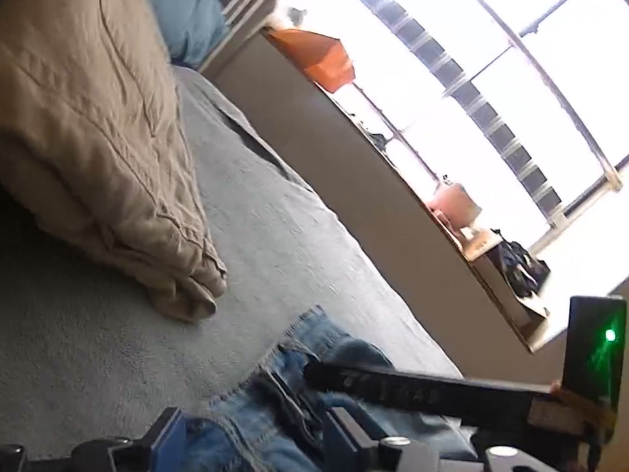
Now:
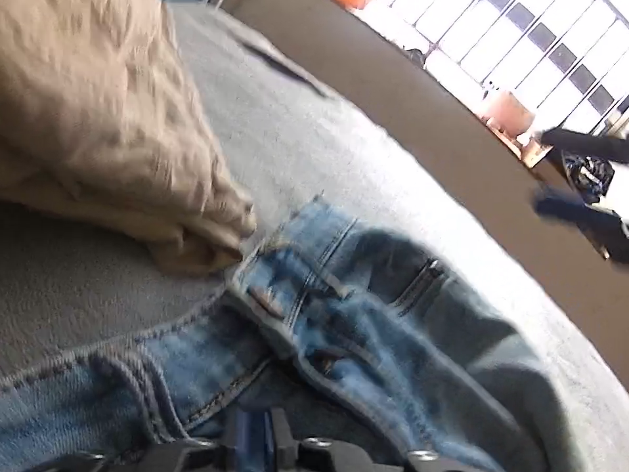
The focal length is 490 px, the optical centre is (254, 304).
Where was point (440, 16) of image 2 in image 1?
[408, 107]
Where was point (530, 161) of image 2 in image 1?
[470, 255]
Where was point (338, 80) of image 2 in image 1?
[301, 158]
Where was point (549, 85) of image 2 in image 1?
[500, 183]
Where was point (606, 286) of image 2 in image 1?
[528, 377]
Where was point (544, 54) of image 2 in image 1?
[500, 153]
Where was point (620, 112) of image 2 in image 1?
[565, 215]
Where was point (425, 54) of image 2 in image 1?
[387, 140]
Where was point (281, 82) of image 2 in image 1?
[252, 159]
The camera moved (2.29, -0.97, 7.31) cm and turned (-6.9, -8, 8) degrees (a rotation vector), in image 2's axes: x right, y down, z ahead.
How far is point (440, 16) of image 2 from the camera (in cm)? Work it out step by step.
Same point in image 1: (408, 107)
Lens distortion: too large to triangulate
Depth by eye ≈ 169.0 cm
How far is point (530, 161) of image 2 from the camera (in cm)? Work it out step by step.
Same point in image 1: (470, 255)
Lens distortion: too large to triangulate
Depth by eye ≈ 138.3 cm
